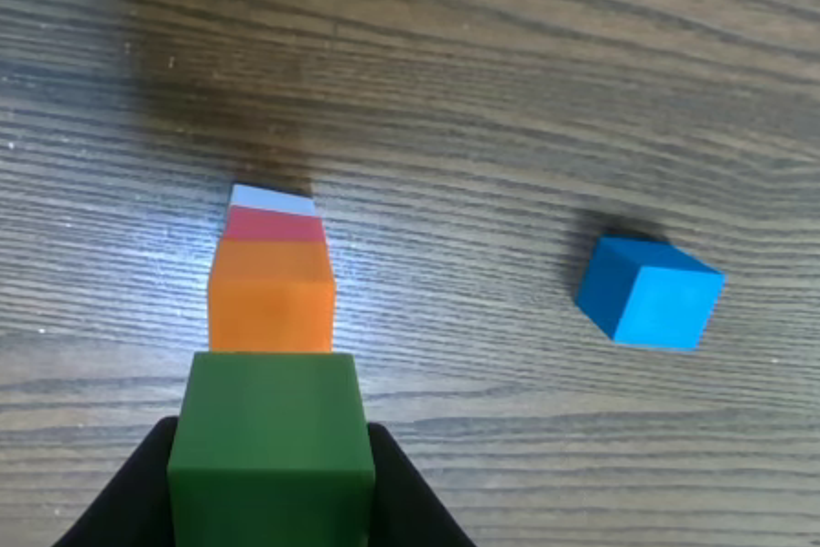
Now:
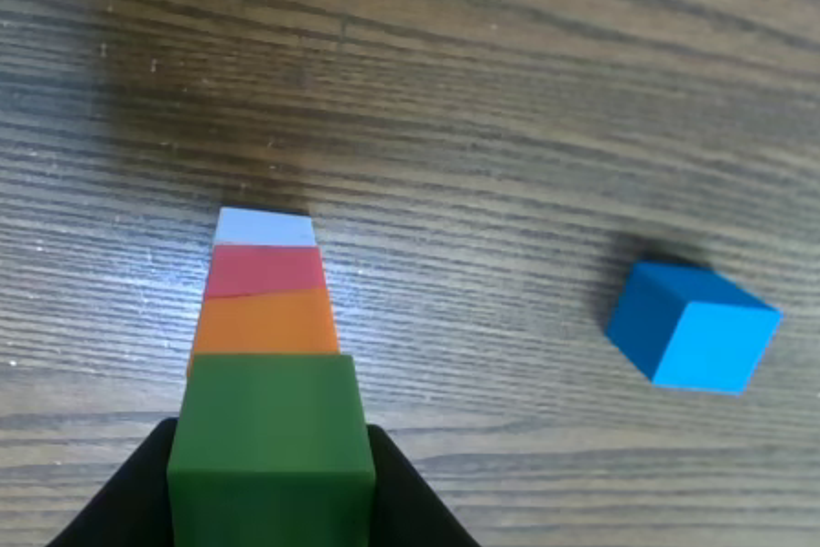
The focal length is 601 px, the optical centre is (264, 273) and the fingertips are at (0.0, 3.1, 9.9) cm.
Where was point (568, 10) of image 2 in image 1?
[530, 11]
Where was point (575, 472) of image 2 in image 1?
[554, 436]
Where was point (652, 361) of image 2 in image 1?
[613, 325]
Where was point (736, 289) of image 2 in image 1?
[693, 262]
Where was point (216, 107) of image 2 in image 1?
[226, 98]
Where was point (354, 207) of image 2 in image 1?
[346, 187]
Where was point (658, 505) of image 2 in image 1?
[631, 468]
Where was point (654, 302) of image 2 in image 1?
[618, 274]
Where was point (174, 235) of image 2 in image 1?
[188, 212]
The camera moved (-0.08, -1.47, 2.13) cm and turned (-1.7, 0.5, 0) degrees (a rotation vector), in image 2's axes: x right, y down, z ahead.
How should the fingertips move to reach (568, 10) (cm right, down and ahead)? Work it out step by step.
Same point in image 1: (530, 11)
Lens distortion: small
With the camera's turn undone = (530, 11) rotated by (1.7, -0.5, 0) degrees = (527, -9)
Parallax in x = 527 - 568 = -41 px
Pixels from centre = 527 - 264 = 263 px
Depth = (focal length * move right - pixels from centre * move ahead) / parallax = (601 * (-0.08) - 263 * 2.13) / (-41) = (-48.08 - 560.19) / (-41) = -608.27 / (-41) = 14.8 cm
Right of the camera ~ 7.6 cm
Down from the camera ~ -6.6 cm
From the fingertips = (right, down, depth) - fingertips = (7.6, -6.6, 14.8) - (0.0, 3.1, 9.9) = (7.6, -9.7, 4.9) cm
Between the fingers? no
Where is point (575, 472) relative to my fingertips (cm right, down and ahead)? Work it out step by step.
Same point in image 1: (554, 436)
Lens distortion: small
With the camera's turn undone = (554, 436) rotated by (1.7, -0.5, 0) degrees = (545, 416)
Parallax in y = 416 - 472 = -56 px
Pixels from centre = 416 - 273 = 143 px
Depth = (focal length * move down - pixels from centre * move ahead) / parallax = (601 * (-1.47) - 143 * 2.13) / (-56) = (-883.47 - 304.59) / (-56) = -1188.06 / (-56) = 21.2 cm
Right of the camera ~ 11.1 cm
Down from the camera ~ 7.1 cm
From the fingertips = (right, down, depth) - fingertips = (11.1, 7.1, 21.2) - (0.0, 3.1, 9.9) = (11.1, 4.0, 11.3) cm
Between the fingers? no
